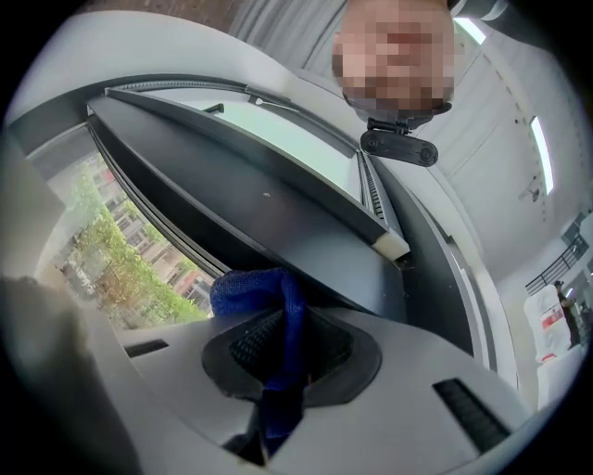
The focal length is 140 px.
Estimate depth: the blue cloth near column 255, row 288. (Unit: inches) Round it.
About 4 inches.
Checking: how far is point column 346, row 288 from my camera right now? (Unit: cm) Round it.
About 9 centimeters.
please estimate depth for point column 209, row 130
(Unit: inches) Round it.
About 5 inches.
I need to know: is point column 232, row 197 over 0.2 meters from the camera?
No.
